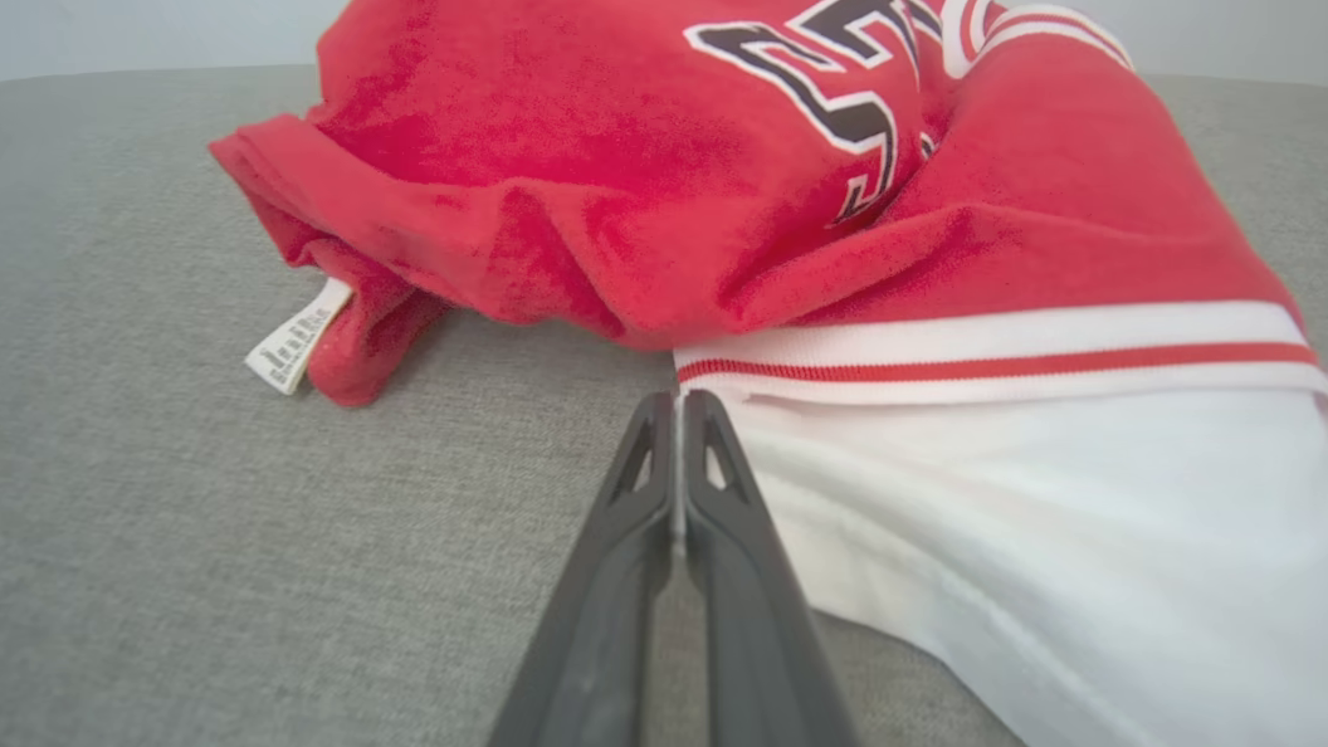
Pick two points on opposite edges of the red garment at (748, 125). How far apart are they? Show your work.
True span: about 21.7 cm
Opposite edges: (233, 175), (1145, 87)
Span in pixels = sqrt((1145 - 233)^2 + (175 - 87)^2) = 916 px
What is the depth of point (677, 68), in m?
0.13
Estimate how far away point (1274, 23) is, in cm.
38.9
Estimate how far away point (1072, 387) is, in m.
0.12
